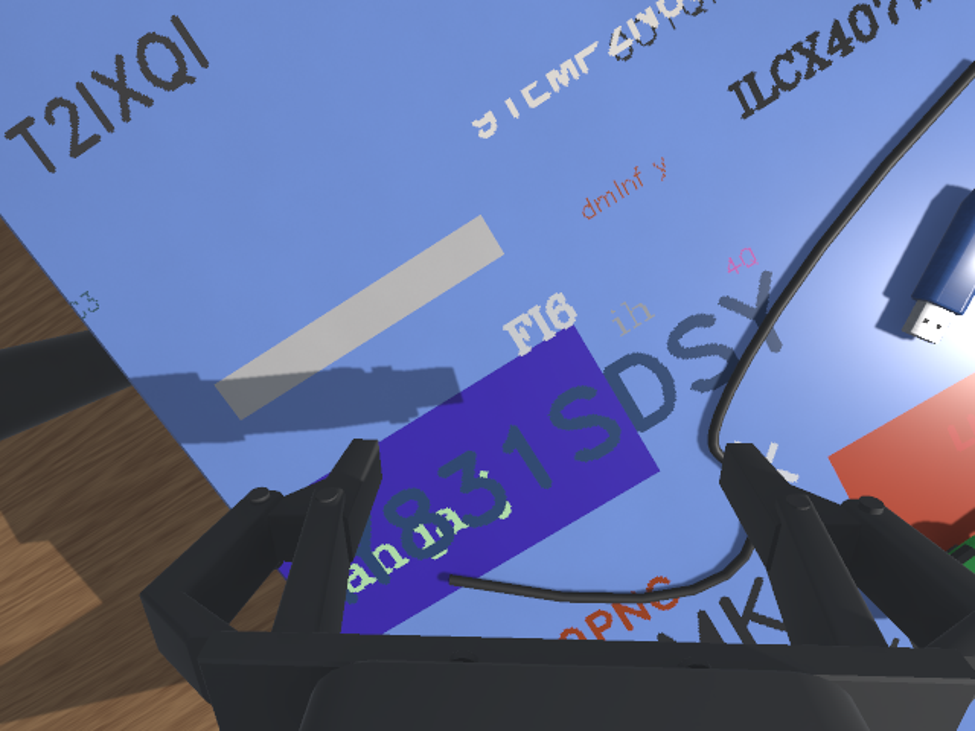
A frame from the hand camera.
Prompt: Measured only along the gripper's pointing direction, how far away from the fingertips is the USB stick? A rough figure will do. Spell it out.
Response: seventy millimetres

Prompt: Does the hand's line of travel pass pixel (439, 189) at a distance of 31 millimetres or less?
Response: no

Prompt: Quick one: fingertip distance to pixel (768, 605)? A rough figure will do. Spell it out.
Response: one hundred forty-five millimetres

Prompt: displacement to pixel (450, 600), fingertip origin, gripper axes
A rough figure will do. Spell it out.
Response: thirty-three millimetres left, ninety-one millimetres down, thirty-eight millimetres forward

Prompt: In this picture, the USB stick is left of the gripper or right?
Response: right

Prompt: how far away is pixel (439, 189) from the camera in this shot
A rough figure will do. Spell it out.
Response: one hundred ninety-six millimetres

